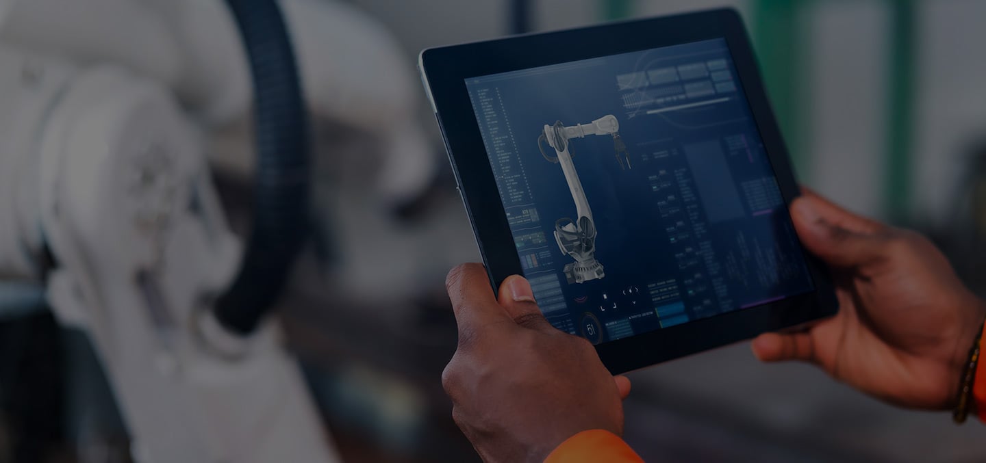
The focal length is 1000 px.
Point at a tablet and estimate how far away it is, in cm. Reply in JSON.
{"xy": [629, 181], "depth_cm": 55.6}
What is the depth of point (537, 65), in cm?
54.9
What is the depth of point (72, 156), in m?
0.594
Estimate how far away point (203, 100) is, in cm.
76.3
